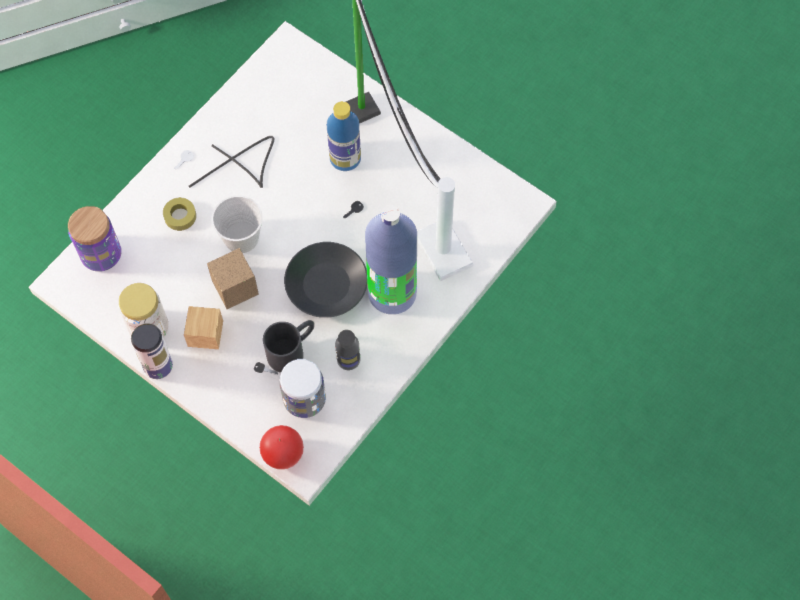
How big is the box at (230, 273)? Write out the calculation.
True size ≈ 9.0 cm
Edges: (222, 256), (244, 300)
Size in pixels = √((244 - 222)² + (300 - 256)²) = 49 px
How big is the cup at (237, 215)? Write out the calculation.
True size ≈ 10.1 cm
Edges: (231, 249), (241, 196)
Size in pixels = √((241 - 231)² + (249 - 196)²) = 54 px
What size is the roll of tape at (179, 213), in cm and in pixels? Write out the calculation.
True size ≈ 5.8 cm
Edges: (164, 219), (194, 209)
Size in pixels = √((194 - 164)² + (219 - 209)²) = 32 px
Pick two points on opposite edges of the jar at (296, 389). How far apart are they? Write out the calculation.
True size ≈ 7.2 cm
Edges: (281, 392), (323, 384)
Size in pixels = √((323 - 281)² + (392 - 384)²) = 43 px
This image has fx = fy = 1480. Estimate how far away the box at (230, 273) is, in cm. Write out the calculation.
Depth = focal length × true size / size in pixels = 1480 × 9.0 / 49 = 271.8 cm
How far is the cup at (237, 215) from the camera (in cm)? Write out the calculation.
Depth = focal length × true size / size in pixels = 1480 × 10.1 / 54 = 276.8 cm
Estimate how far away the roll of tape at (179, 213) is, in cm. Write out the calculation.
Depth = focal length × true size / size in pixels = 1480 × 5.8 / 32 = 268.2 cm
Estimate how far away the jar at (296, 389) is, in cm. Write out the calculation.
Depth = focal length × true size / size in pixels = 1480 × 7.2 / 43 = 247.8 cm
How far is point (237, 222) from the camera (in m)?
2.737
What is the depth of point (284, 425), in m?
2.528
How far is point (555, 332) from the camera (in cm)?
344.8
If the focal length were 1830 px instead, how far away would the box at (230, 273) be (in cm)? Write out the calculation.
Depth = focal length × true size / size in pixels = 1830 × 9.0 / 49 = 336.1 cm
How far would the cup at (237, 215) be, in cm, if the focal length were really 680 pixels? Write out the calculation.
Depth = focal length × true size / size in pixels = 680 × 10.1 / 54 = 127.2 cm
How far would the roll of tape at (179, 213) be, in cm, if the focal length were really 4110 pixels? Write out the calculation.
Depth = focal length × true size / size in pixels = 4110 × 5.8 / 32 = 744.9 cm
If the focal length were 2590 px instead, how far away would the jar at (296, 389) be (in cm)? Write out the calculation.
Depth = focal length × true size / size in pixels = 2590 × 7.2 / 43 = 433.7 cm
